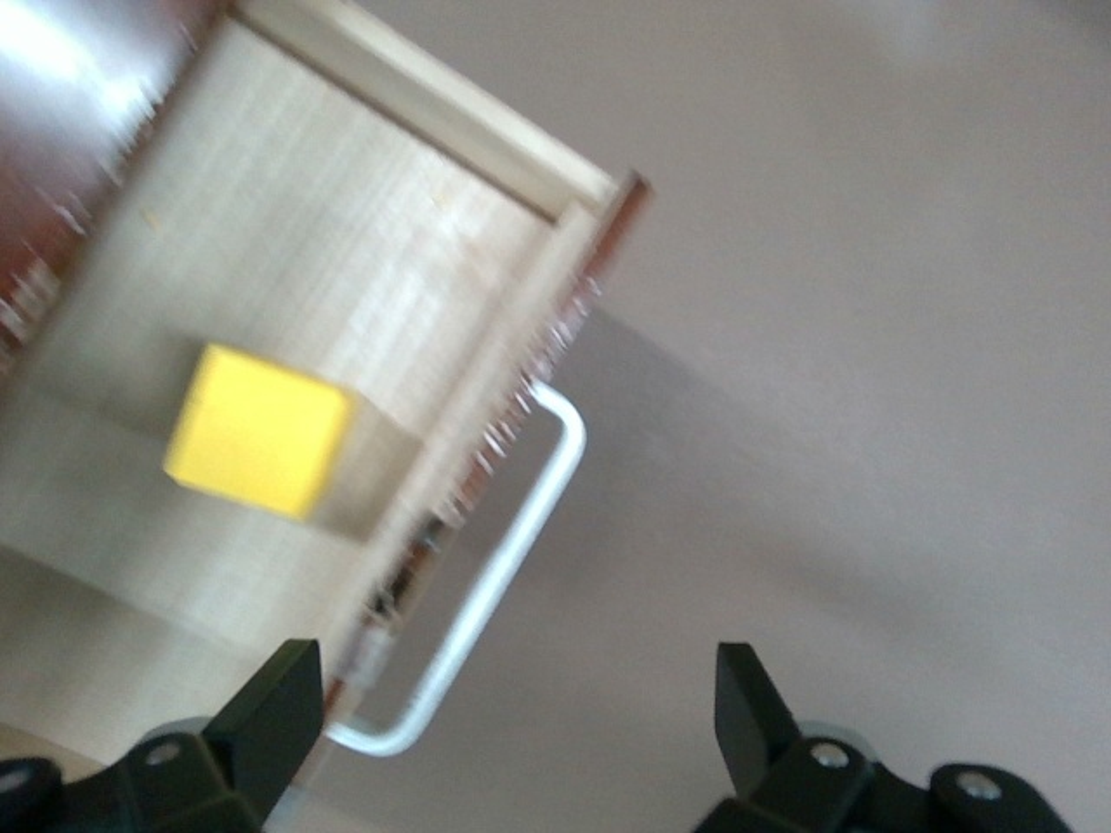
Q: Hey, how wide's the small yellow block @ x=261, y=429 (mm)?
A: I'd estimate 58 millimeters.
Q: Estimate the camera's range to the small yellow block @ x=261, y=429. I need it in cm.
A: Somewhere near 25.0 centimeters.
